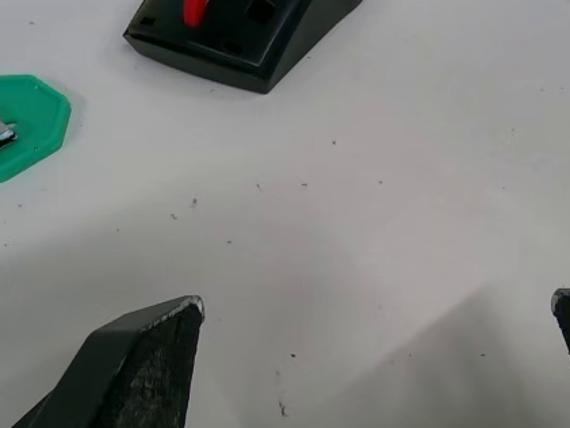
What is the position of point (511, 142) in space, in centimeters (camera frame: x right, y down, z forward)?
(6.8, -2.1, 15.8)

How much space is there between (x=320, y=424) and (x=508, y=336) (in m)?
0.047

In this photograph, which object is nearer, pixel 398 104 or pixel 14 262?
pixel 14 262

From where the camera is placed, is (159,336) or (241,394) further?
(241,394)

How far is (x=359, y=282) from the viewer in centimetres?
12.6

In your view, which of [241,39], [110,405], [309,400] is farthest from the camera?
[241,39]

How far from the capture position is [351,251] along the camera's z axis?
0.435 ft

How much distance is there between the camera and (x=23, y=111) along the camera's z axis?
0.171 m

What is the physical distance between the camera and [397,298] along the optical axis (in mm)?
123

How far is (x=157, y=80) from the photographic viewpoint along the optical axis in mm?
182

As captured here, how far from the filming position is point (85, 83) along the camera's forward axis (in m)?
0.183

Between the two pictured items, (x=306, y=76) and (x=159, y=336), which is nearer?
(x=159, y=336)

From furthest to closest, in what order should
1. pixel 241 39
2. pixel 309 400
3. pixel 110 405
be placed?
pixel 241 39 → pixel 309 400 → pixel 110 405

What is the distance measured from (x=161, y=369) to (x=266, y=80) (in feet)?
0.371

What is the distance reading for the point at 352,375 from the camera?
0.363 ft

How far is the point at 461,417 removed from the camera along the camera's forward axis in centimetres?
10.3

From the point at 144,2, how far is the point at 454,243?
143mm

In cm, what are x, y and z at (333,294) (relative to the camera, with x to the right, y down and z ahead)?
(1.2, 1.9, 12.4)

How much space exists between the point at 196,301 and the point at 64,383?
0.038 m

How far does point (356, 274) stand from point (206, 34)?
10.1 cm

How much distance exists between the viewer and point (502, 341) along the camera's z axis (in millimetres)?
114

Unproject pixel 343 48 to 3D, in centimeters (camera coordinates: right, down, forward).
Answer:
(2.1, -5.8, 19.3)

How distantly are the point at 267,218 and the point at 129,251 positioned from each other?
0.035 m
